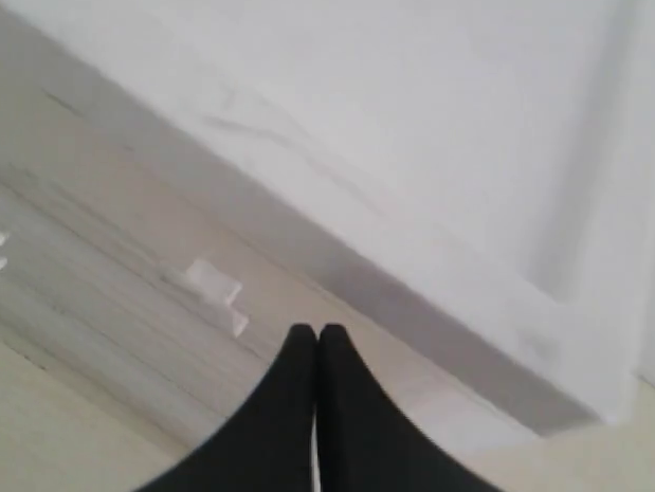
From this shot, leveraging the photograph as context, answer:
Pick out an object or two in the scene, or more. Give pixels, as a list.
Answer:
- white clip handle [215,281]

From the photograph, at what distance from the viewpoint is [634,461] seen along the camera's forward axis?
406 millimetres

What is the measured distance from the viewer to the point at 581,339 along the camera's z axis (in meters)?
0.113

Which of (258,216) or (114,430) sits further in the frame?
(114,430)

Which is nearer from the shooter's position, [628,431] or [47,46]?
[47,46]

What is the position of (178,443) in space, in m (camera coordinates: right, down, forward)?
(-0.083, 0.110, 0.298)

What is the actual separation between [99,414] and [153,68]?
244 mm

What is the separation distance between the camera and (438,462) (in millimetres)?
70

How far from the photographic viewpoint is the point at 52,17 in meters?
0.099

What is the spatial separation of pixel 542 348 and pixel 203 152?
0.260ft

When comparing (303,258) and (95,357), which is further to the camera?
(95,357)

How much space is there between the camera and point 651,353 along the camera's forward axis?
1.453 feet

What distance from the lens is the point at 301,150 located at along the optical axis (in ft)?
0.358

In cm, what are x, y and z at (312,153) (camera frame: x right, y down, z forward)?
(-0.3, -2.0, 11.0)

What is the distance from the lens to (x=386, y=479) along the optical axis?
0.066m

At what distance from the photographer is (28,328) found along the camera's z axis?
0.297m

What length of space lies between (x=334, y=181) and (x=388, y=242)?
1.7 centimetres

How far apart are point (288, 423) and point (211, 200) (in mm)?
53
